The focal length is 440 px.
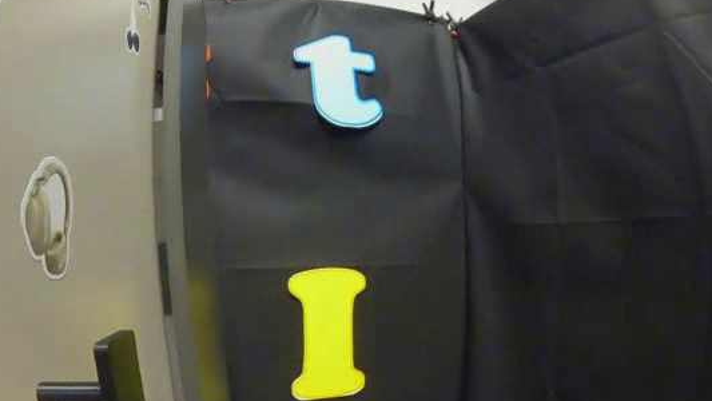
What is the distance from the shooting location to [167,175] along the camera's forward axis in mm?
332

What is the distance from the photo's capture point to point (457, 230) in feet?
3.473

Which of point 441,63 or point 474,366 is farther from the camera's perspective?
point 441,63

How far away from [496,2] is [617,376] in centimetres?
104.7

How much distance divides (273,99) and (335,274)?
479mm

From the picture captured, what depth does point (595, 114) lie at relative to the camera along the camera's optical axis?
75.2 cm

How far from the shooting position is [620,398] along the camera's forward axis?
59.6 centimetres

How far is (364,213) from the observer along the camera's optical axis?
98.2 cm

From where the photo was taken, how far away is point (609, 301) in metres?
0.677

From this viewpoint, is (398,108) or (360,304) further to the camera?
(398,108)

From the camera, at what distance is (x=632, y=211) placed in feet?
2.169

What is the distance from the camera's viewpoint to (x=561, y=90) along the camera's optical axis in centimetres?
83.5

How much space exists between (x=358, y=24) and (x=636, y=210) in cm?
86.4

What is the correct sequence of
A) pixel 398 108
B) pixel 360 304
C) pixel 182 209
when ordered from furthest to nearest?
pixel 398 108, pixel 360 304, pixel 182 209

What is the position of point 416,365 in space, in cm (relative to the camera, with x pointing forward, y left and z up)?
(95.7, -15.6, -44.2)

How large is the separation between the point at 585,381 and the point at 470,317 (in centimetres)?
37.0

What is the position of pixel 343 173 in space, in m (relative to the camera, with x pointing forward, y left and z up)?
(0.985, 0.026, 0.072)

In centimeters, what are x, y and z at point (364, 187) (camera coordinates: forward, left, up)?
(99.5, -1.9, 3.4)

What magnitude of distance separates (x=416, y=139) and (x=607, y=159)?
1.583 ft

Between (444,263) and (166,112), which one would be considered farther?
(444,263)

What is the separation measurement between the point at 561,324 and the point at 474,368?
0.296m

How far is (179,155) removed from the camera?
0.340m

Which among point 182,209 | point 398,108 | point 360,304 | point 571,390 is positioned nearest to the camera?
point 182,209
